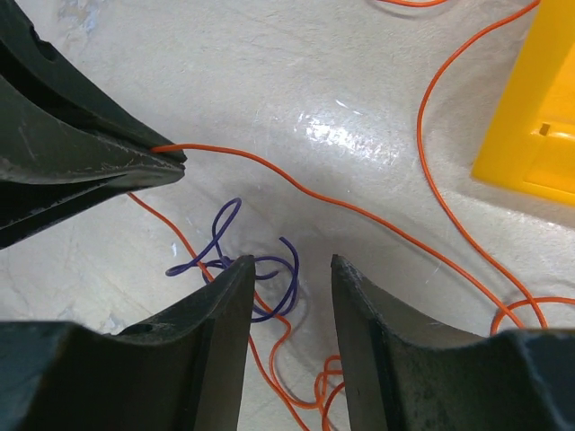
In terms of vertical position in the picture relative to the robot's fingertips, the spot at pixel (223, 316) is further down.
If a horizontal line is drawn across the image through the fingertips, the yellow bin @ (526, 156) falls above it.
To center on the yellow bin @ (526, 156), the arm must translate right.
